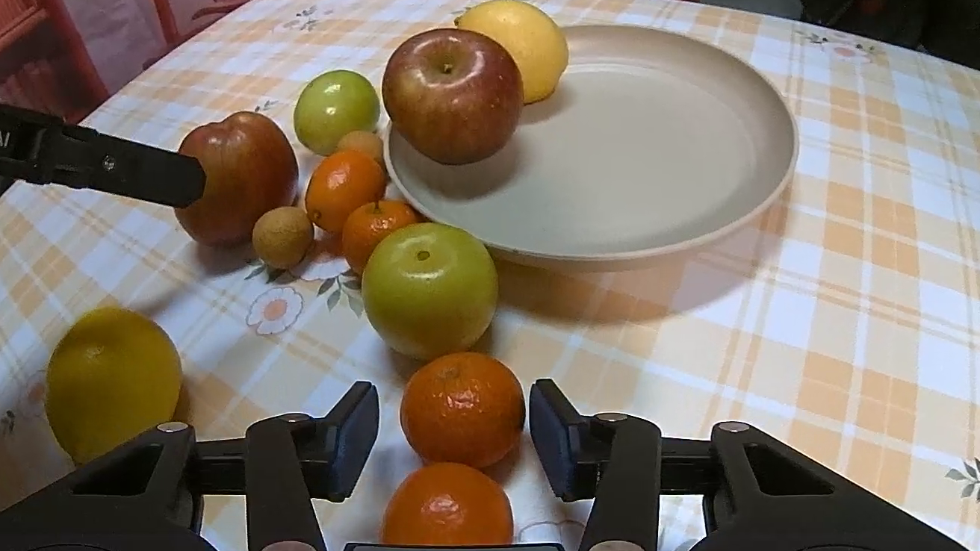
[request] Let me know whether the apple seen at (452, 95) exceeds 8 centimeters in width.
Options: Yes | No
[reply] No
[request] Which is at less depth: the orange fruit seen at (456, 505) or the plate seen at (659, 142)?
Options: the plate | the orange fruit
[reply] the orange fruit
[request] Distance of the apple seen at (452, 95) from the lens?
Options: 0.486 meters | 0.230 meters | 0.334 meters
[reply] 0.230 meters
